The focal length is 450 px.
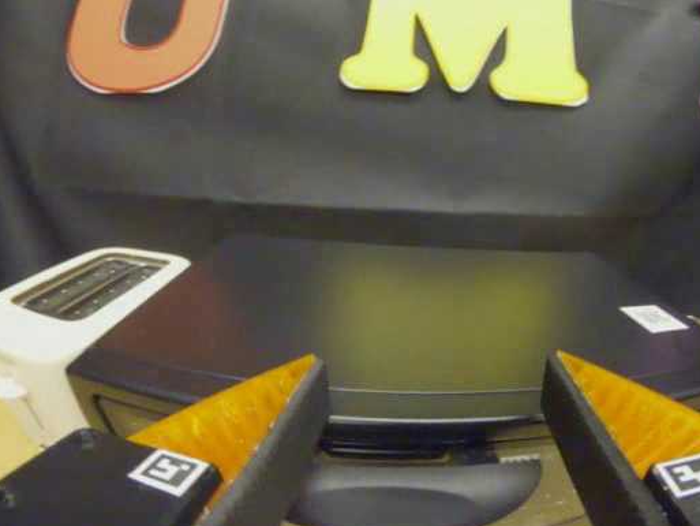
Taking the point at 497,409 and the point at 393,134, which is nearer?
the point at 497,409

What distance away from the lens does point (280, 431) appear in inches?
4.31

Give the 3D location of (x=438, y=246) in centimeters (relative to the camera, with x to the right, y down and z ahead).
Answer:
(11.0, -2.3, 55.2)

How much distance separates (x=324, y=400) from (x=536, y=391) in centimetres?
8.3

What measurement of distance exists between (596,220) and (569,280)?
0.330 m

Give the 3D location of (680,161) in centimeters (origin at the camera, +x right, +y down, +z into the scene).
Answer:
(47.8, -15.8, 50.7)

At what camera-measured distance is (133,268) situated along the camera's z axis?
37.3cm

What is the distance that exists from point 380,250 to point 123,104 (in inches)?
17.94

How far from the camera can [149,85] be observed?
52.2 centimetres

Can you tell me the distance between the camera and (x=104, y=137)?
1.774 ft

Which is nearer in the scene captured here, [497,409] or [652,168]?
[497,409]

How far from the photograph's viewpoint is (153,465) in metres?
0.079

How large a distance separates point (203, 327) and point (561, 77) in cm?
55.5

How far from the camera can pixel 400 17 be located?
0.500 metres

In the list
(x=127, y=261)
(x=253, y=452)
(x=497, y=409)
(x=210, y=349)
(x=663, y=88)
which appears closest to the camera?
(x=253, y=452)

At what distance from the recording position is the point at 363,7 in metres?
0.500

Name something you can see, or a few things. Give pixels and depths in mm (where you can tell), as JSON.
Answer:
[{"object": "square black-and-white marker", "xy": [168, 472], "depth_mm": 78}, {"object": "small white label", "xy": [654, 319], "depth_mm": 210}, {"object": "white slot toaster", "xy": [56, 328]}, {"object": "black toaster oven", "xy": [418, 342], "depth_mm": 205}]

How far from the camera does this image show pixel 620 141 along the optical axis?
1.666 ft
